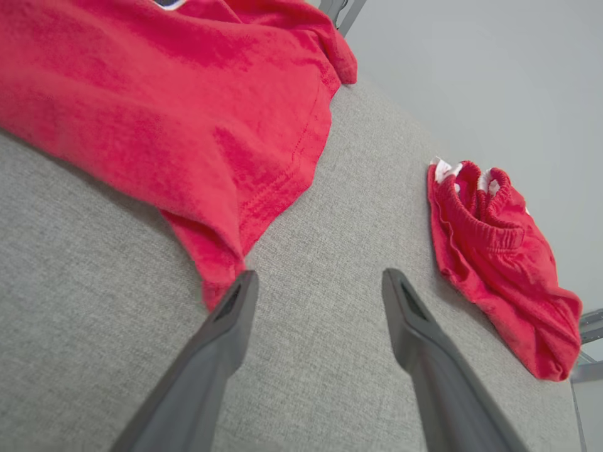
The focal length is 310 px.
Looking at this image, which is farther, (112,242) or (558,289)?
(558,289)

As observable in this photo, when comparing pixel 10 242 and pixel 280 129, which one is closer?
pixel 10 242

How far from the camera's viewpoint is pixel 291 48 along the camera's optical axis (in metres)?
0.219

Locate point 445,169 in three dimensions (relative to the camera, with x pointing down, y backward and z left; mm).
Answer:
(-54, -289, -136)

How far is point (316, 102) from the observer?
0.214m

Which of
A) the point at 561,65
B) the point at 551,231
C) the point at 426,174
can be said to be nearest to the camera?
the point at 426,174

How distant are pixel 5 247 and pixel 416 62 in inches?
25.74

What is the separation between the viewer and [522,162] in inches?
24.65

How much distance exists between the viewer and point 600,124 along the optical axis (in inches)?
20.87

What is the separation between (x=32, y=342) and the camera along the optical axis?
10.3 centimetres

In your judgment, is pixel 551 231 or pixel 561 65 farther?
pixel 551 231

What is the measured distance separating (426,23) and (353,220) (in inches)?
20.68

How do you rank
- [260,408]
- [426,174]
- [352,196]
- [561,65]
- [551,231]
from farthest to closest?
[551,231] → [561,65] → [426,174] → [352,196] → [260,408]

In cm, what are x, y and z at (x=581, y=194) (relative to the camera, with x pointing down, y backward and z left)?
(-6.7, -62.0, -59.1)

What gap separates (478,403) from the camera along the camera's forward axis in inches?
2.34

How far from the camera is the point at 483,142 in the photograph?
63.1 centimetres

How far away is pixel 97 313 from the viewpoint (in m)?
0.114

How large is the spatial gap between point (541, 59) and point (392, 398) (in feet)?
2.074

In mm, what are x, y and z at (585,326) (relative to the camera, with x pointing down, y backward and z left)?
(276, -801, -777)

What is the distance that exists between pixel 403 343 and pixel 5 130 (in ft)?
0.553

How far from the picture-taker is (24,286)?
0.108 metres

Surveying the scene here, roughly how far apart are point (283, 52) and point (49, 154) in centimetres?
15.2
